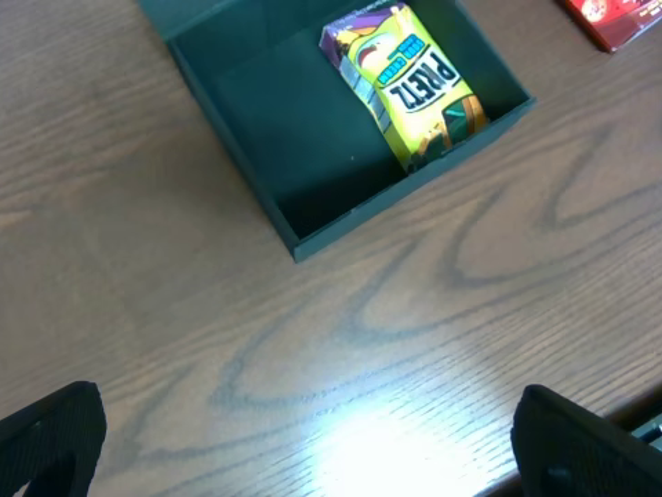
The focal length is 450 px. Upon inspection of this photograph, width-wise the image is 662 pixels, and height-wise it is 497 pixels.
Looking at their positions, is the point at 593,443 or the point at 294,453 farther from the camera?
the point at 294,453

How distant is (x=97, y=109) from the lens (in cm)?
38.5

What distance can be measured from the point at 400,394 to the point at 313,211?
0.536 feet

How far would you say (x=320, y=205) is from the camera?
0.38 meters

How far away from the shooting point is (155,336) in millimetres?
357

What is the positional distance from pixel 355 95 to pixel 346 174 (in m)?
0.07

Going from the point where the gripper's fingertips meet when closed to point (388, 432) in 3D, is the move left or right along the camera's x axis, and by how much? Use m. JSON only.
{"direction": "right", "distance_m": 0.051}

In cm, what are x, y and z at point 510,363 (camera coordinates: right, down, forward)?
(14.4, 9.3, 36.8)

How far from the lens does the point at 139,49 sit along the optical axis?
15.57 inches

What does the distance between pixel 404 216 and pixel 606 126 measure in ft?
0.65

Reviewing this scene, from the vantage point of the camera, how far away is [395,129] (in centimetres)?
35.8

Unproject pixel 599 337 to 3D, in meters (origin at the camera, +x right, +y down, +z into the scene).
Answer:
(0.218, 0.073, 0.375)

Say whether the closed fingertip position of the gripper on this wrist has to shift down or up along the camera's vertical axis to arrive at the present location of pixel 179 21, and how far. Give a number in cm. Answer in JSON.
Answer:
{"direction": "up", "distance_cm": 19.8}

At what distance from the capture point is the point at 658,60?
0.42 m

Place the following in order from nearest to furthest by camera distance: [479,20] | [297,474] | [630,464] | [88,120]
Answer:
[630,464] → [297,474] → [88,120] → [479,20]

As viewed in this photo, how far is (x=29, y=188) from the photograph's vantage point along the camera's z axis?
37.1 cm

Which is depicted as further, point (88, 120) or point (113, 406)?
point (88, 120)

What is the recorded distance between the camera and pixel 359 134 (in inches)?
15.38

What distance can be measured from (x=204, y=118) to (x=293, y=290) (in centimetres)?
17.0

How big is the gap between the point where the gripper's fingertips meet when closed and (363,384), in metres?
0.28

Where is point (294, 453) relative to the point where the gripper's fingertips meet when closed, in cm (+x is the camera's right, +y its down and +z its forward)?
(-2.2, 12.7, 25.4)

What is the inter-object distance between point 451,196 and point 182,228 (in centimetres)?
23.0

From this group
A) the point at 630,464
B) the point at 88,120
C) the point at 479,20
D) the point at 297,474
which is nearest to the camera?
the point at 630,464

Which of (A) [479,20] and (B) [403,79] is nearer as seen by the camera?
(B) [403,79]

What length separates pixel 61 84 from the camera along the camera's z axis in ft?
1.27

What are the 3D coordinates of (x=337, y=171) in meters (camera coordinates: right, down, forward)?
(0.005, -0.065, 0.385)

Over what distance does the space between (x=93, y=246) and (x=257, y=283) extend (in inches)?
5.63
